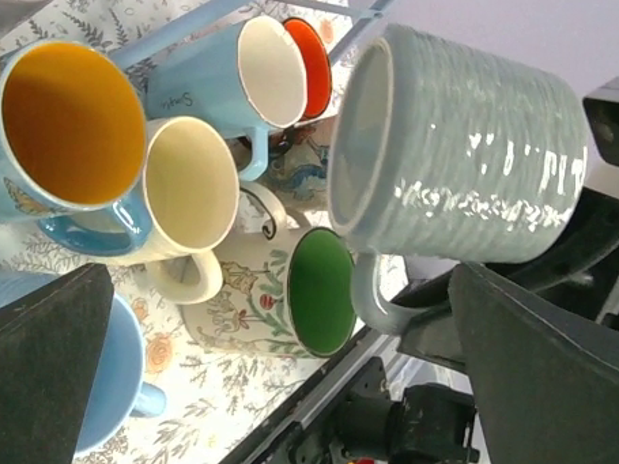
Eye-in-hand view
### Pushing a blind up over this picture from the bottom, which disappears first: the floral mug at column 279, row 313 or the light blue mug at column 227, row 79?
the floral mug

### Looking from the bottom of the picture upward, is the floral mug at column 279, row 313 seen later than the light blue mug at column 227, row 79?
no

